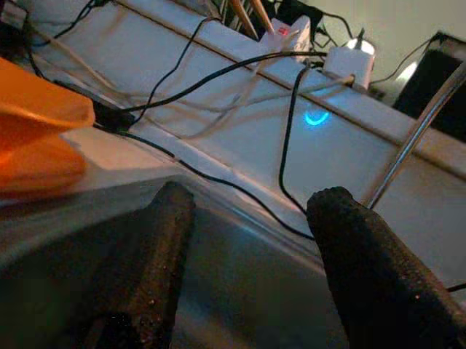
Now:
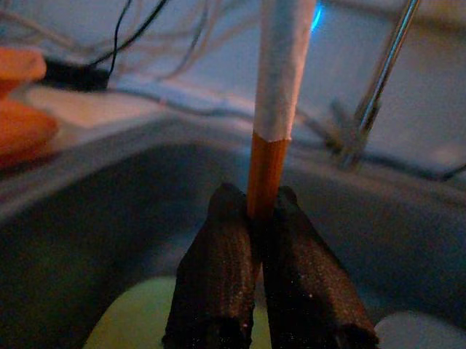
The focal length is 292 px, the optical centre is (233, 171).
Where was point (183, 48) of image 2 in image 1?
[208, 118]
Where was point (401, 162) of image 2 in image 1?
hidden
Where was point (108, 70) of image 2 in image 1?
[135, 117]
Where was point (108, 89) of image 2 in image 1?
[130, 135]
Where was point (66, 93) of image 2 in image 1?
[92, 130]
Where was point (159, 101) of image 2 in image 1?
[173, 158]
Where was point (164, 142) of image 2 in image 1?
hidden
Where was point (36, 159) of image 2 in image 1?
[58, 197]
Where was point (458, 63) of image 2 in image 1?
[443, 198]
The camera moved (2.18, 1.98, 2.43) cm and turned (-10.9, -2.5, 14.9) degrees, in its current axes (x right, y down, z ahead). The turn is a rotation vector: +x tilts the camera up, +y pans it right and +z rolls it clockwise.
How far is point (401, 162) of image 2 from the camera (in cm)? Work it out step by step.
Same point in image 1: hidden, so can't triangulate
Depth ≈ 43.5 cm
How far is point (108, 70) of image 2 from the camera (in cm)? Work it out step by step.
Same point in image 1: (135, 117)
Lens distortion: small
Corrected for the turn = (135, 117) rotated by (10.9, 2.5, -14.9) degrees = (127, 86)
Disparity in x = 127 - 108 = 19 px
Pixels from centre = 127 - 233 = -106 px
Depth = (focal length · move right - pixels from centre · move ahead) / disparity = (292 · 2.18 - (-106) · 2.43) / 19 = (636.56 - (-257.58)) / 19 = 894.14 / 19 = 47.1 cm
